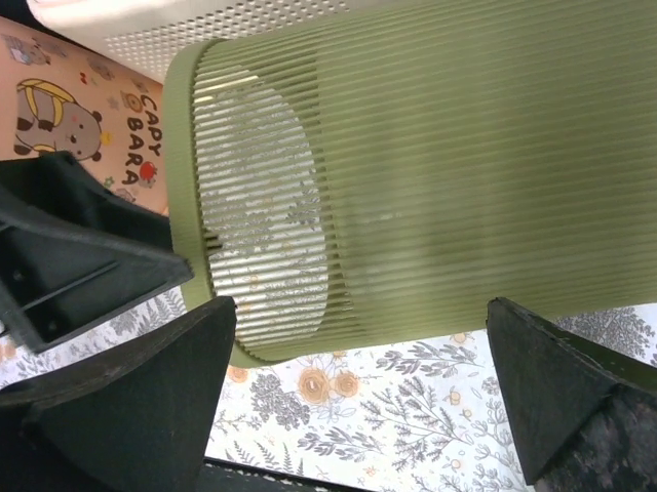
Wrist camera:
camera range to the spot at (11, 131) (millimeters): 415
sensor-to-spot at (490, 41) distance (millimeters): 215
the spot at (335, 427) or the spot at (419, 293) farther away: spot at (335, 427)
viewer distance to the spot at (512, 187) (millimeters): 216
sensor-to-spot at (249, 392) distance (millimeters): 551
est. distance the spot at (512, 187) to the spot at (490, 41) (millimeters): 73
